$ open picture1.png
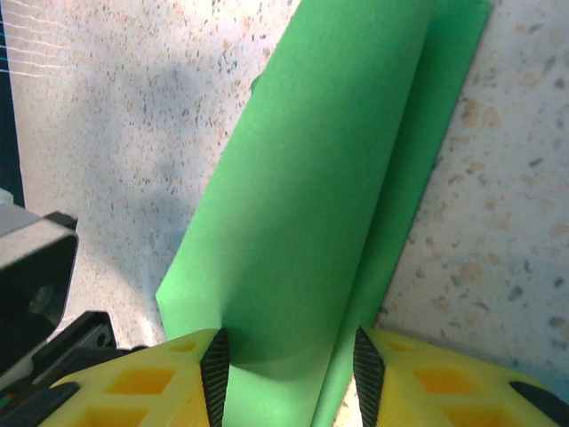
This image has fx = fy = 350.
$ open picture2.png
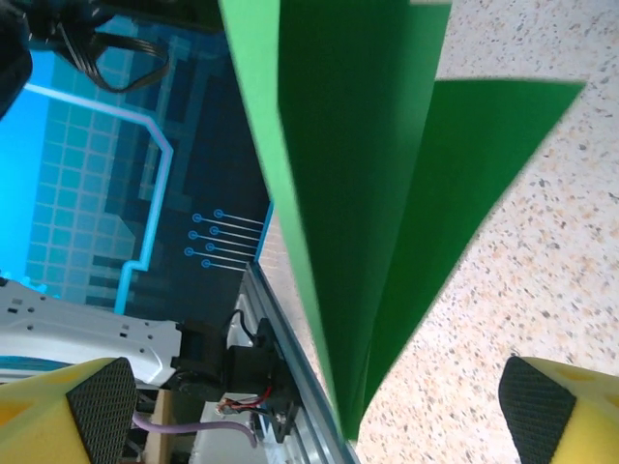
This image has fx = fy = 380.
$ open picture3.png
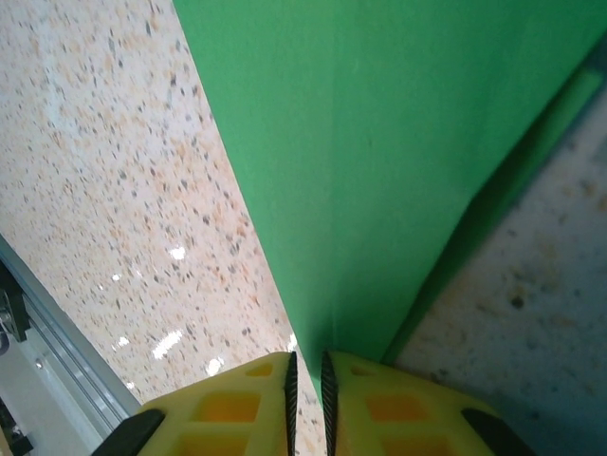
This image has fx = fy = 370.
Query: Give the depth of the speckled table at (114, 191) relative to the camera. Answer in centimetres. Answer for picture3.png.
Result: About 14.0 cm.
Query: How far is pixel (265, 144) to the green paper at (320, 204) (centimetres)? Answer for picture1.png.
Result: approx 1.9 cm
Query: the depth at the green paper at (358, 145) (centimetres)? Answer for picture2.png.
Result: 6.8 cm.
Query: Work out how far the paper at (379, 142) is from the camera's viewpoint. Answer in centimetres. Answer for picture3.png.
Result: It's about 6.6 cm away.
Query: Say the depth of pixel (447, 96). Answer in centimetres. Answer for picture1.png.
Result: Pixel (447, 96) sits about 7.4 cm away.
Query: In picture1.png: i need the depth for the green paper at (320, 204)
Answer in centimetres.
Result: 8.1 cm from the camera.
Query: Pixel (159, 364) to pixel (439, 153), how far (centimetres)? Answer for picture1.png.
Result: 7.6 cm or so.
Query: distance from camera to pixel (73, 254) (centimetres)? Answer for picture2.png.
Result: Roughly 71.2 cm.
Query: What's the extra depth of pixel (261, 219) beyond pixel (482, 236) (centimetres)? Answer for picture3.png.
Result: I'd say 3.2 cm.
